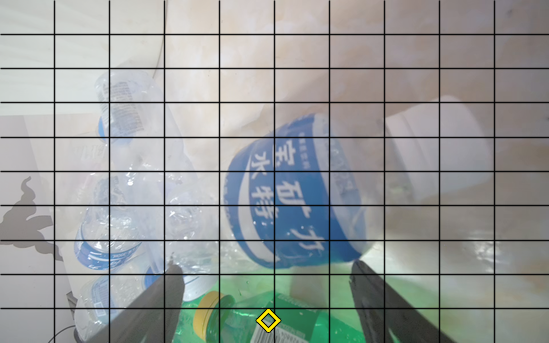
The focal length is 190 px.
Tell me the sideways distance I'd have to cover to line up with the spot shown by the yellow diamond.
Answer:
0.2 centimetres right
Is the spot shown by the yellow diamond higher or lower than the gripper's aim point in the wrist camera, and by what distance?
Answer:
4.4 centimetres down
